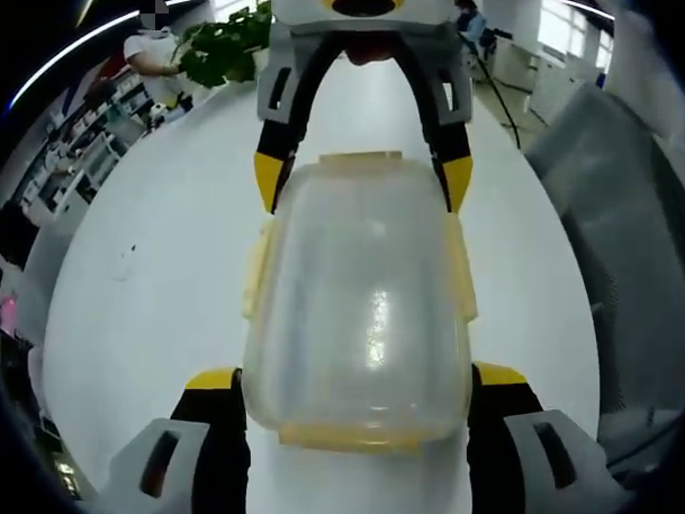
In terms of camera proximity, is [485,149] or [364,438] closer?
[364,438]

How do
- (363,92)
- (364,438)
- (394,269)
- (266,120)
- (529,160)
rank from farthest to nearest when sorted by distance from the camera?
(363,92) > (529,160) > (394,269) > (266,120) > (364,438)

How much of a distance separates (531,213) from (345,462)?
0.30 metres

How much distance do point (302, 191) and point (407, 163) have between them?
87 millimetres

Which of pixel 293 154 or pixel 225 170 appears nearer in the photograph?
pixel 293 154

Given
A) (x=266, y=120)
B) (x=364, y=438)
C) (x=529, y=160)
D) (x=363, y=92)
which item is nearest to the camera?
(x=364, y=438)

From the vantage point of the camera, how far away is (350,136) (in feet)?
0.99

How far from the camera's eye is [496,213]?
0.684ft

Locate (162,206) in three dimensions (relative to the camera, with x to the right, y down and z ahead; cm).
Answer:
(-29.7, -8.3, 30.4)

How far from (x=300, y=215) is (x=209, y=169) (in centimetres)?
25.3

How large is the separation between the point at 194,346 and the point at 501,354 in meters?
0.27

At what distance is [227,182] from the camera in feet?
0.96

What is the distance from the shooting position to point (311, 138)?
0.31 m

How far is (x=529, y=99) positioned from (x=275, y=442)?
3.90 m

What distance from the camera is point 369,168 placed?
182 mm

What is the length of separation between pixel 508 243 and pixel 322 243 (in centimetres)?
17.6

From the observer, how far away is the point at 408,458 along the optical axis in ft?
0.38

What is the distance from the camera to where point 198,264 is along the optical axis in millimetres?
229

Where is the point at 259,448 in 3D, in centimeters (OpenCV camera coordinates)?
(-6.7, 14.9, 13.3)

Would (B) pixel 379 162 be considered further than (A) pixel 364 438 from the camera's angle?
Yes

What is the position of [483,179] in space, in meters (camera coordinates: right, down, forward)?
(0.164, -0.092, 0.234)

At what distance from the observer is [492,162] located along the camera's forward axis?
0.25 meters

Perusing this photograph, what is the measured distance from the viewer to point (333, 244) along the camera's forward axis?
0.18 m
